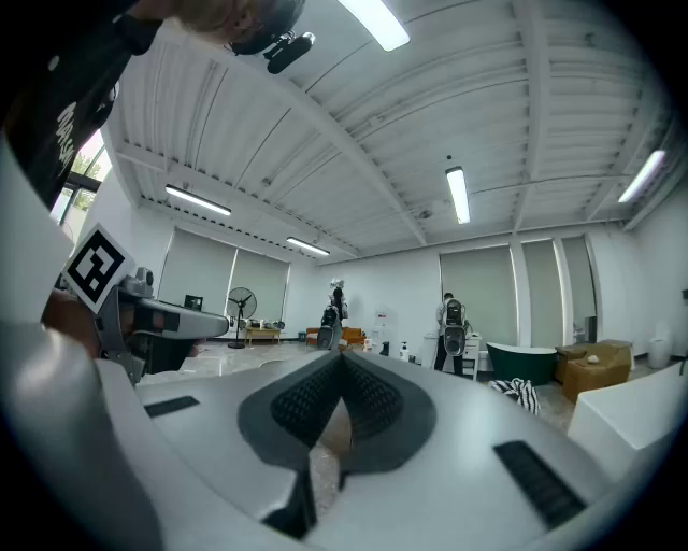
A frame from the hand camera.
**Question:** Is the distance from the camera to point (x=244, y=359) smaller than the distance from the camera to point (x=417, y=282)?
**Answer:** Yes

**Question:** distance camera point (x=471, y=141)
Give it in meters.
**Answer:** 1.15 m, roughly.

**Question:** Work out how much farther point (x=213, y=345) lies from the camera than point (x=298, y=184) does. Give it in meters.
**Answer:** by 0.60 m

**Question:** Depth order question: does point (x=273, y=197) come after point (x=285, y=215) going away from the camera?
**Answer:** No

**Question:** In the actual world, point (x=471, y=141) is how far from point (x=273, y=197)? Give it in meters.
**Answer:** Around 2.85 m.

**Question:** Judging from the image, how far is point (x=285, y=215) from point (x=213, y=345)? Give it in meters.
**Answer:** approx 3.21 m

